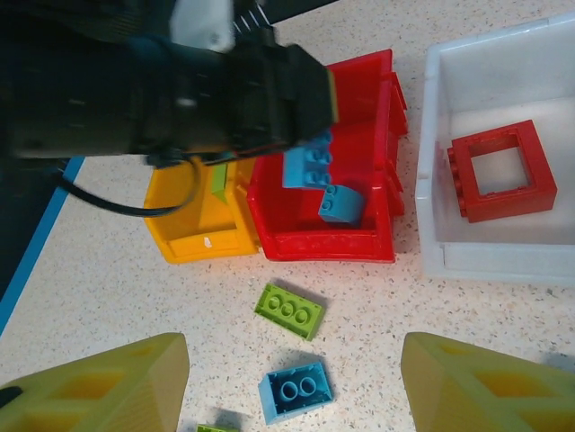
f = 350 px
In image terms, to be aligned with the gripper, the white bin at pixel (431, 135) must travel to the left.
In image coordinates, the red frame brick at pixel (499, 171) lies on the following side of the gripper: right.
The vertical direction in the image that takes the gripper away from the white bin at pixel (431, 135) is down.
